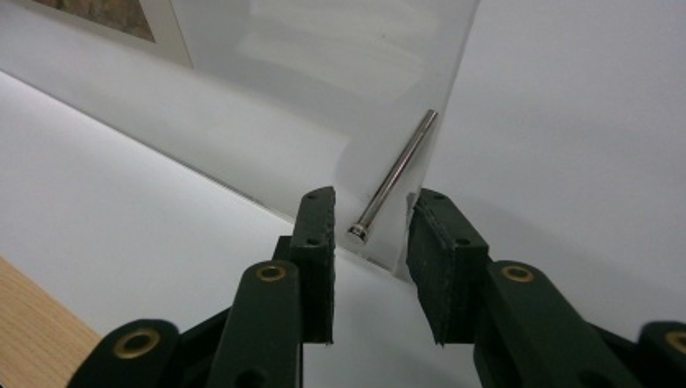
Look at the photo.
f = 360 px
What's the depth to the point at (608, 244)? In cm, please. 12.0 cm
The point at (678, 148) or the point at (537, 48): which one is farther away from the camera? The point at (537, 48)
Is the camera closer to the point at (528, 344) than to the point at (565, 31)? Yes
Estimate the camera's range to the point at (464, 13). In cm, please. 17.8 cm
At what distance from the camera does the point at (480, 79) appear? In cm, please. 15.8 cm
